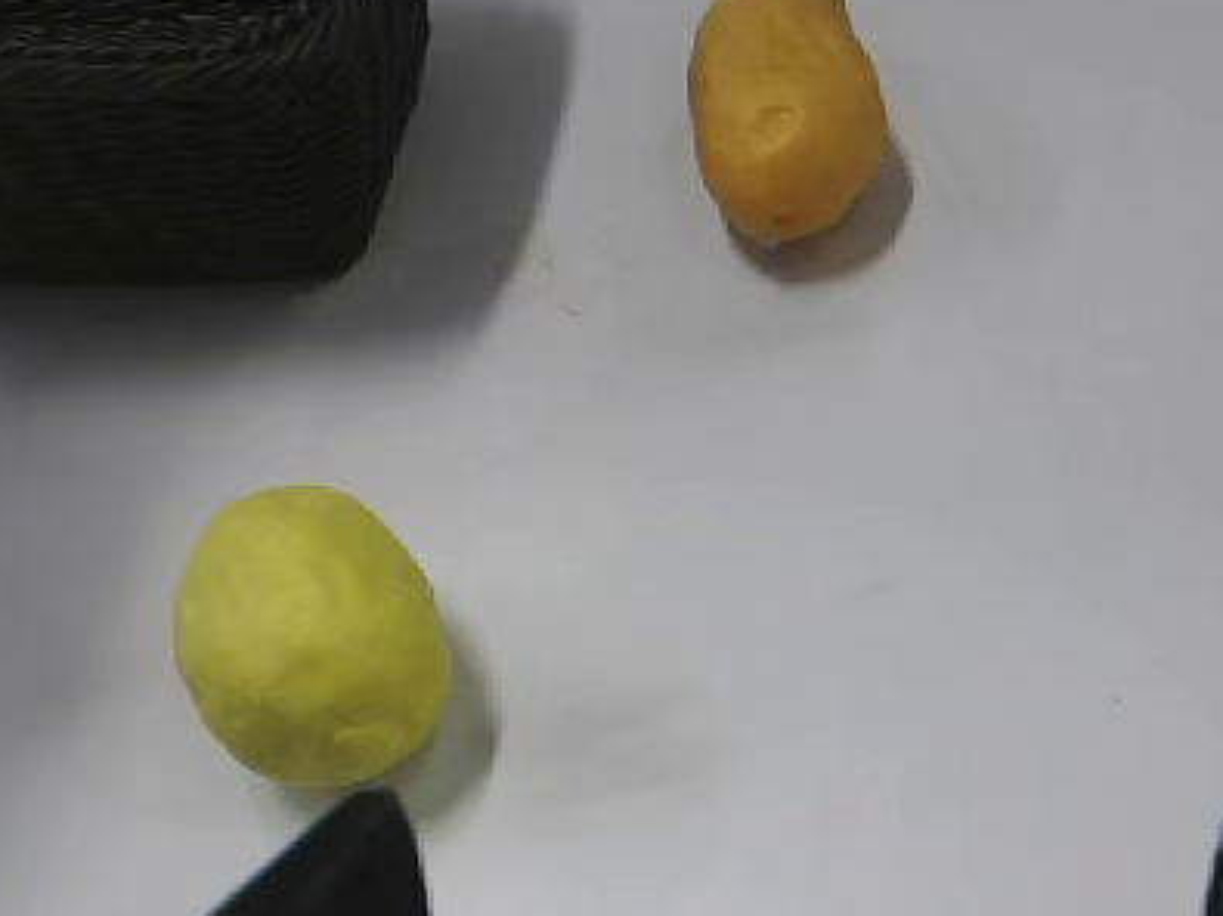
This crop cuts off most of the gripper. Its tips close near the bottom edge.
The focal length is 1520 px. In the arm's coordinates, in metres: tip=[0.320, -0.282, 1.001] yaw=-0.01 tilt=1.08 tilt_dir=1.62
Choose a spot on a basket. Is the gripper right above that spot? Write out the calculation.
Basket: pixel (97, 94)
Spot straight below the gripper: below the picture
Offset right in the picture ≈ -0.217 m
Offset up in the picture ≈ 0.337 m
Picture right, in the arm's axes = (cos(yaw), sin(yaw)) = (cos(-0.01), sin(-0.01)) = (1.000, -0.010)
Picture up, in the arm's axes = (-sin(yaw), cos(yaw)) = (0.010, 1.000)
Move = offset right * picture right + offset up * picture up = -0.217 * (1.000, -0.010) + 0.337 * (0.010, 1.000) = (-0.214, 0.339) m
New position = tip + move = (0.320, -0.282) + (-0.214, 0.339) = (0.106, 0.057) m
Length of the move = sqrt((-0.214)^2 + 0.339^2) = 0.401 m
Lined up (within 0.02 m)? 0.401 >= 0.02, so no
